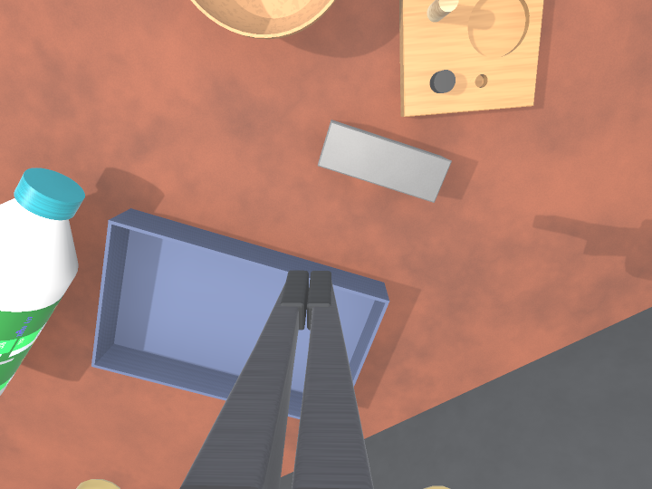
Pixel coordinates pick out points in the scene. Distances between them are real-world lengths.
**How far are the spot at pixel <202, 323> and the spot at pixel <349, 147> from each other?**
166 millimeters

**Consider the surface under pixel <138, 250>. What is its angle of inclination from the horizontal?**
0°

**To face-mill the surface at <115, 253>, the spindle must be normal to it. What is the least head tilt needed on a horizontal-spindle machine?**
0°

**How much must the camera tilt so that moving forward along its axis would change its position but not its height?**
70°

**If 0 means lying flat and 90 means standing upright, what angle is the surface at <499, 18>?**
0°

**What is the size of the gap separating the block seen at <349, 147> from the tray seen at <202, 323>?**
67 millimeters

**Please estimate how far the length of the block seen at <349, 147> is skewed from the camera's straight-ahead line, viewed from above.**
75°

